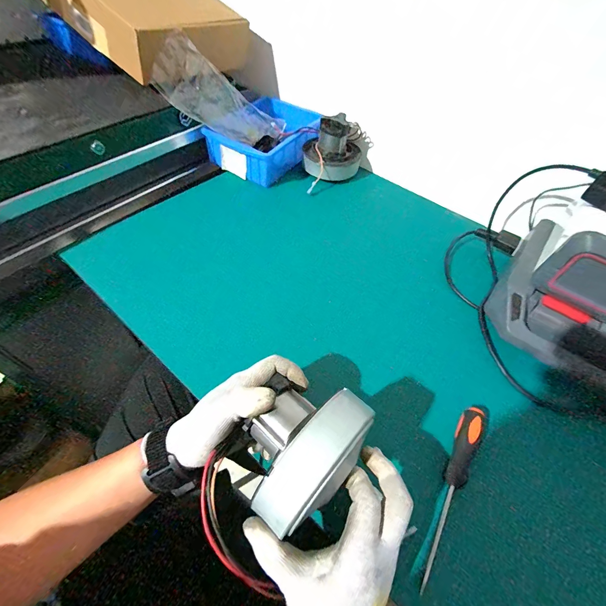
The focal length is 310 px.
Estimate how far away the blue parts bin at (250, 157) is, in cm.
69.5
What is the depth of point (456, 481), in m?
0.305
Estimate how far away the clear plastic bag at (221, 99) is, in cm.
63.5
